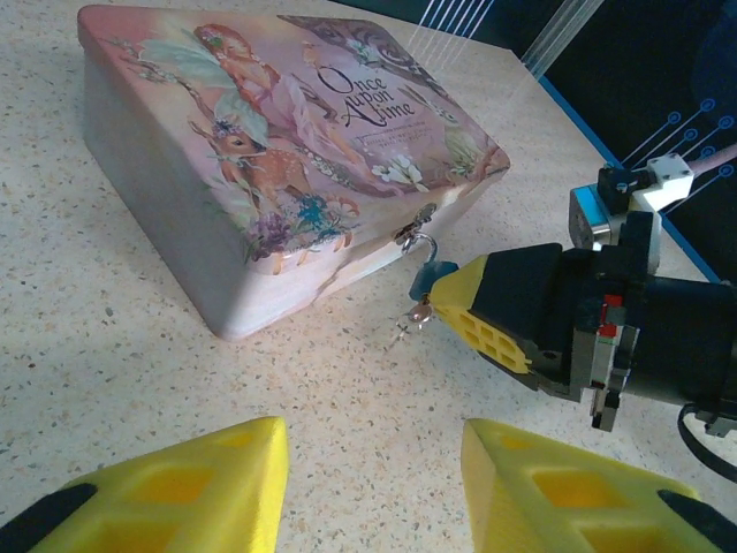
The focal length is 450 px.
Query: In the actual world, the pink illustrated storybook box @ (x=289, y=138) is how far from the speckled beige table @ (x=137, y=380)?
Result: About 0.147m, straight-line.
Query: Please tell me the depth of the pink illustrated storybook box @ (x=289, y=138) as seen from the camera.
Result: The pink illustrated storybook box @ (x=289, y=138) sits about 0.242m away.
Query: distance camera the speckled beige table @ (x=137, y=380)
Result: Its depth is about 0.221m.
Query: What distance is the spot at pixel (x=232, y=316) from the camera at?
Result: Close to 0.232m.
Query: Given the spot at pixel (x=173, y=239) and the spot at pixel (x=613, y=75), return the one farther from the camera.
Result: The spot at pixel (x=613, y=75) is the more distant one.
